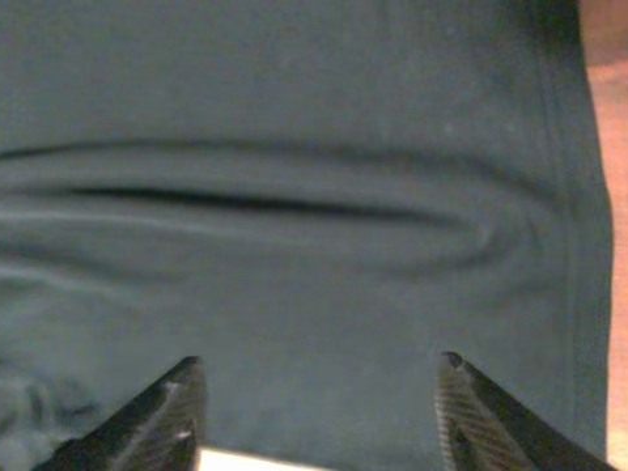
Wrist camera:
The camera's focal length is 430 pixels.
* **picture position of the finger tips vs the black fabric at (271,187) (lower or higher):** lower
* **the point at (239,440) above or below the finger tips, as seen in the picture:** below
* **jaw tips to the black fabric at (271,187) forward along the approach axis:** 7in
